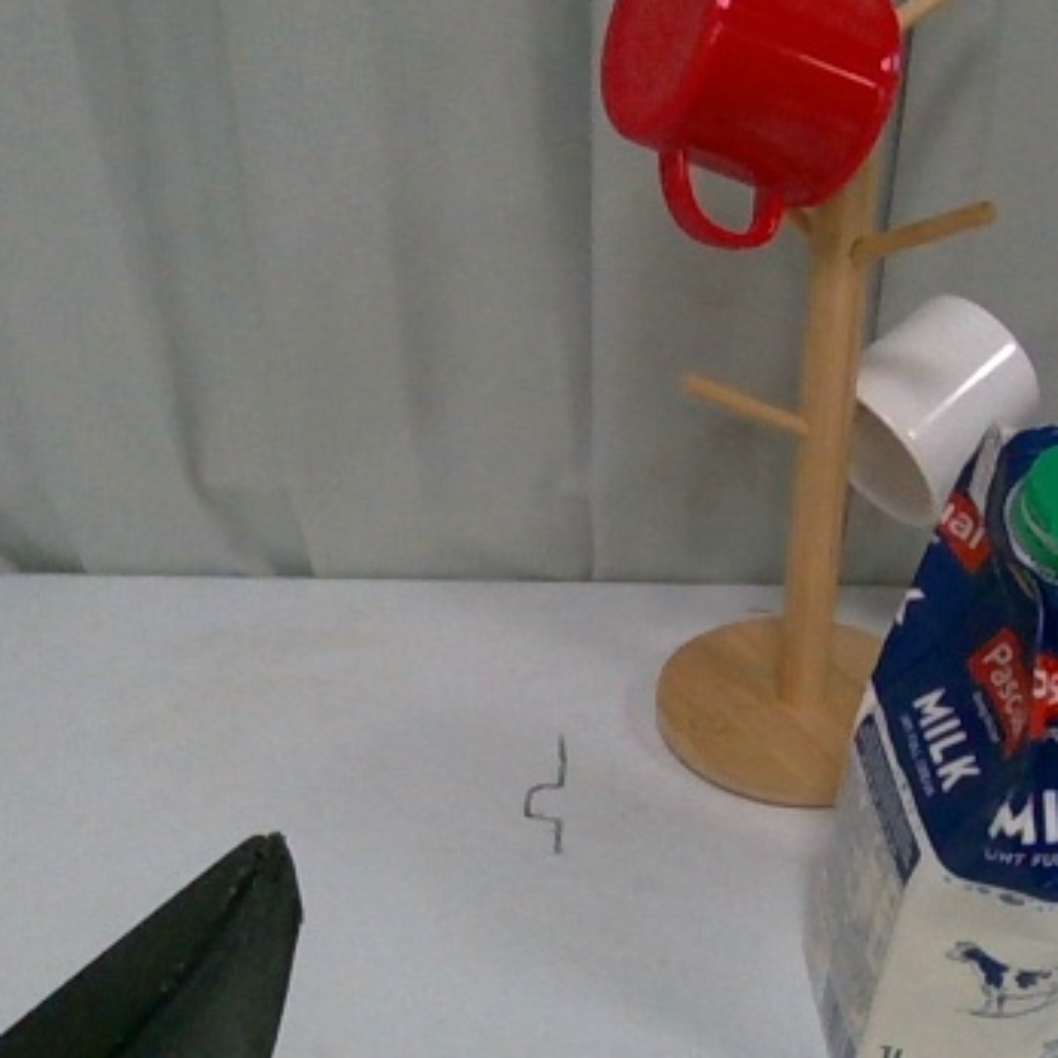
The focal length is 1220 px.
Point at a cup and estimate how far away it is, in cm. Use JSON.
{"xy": [745, 56], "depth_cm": 34.8}
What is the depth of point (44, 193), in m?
0.494
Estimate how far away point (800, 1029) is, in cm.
40.1
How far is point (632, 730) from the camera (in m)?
0.536
